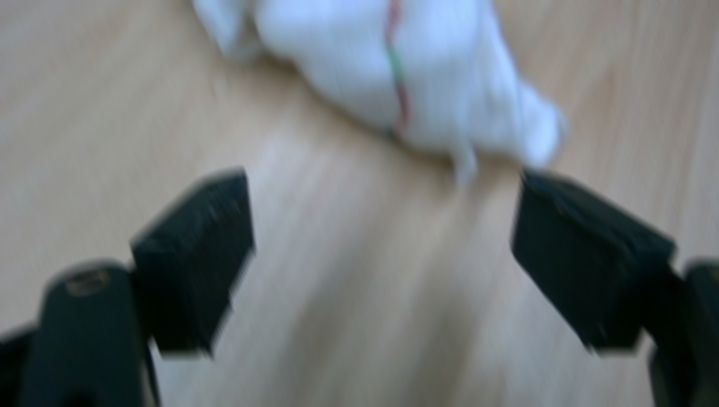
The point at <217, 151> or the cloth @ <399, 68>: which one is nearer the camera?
cloth @ <399, 68>
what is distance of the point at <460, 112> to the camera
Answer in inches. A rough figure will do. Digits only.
5
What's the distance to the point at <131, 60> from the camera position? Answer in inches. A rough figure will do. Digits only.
7
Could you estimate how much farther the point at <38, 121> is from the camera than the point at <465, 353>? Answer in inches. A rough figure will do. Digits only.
2
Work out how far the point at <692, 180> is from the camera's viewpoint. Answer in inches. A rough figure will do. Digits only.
6
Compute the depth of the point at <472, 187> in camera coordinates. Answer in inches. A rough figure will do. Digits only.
6
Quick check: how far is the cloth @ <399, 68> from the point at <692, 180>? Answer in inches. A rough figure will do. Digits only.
5
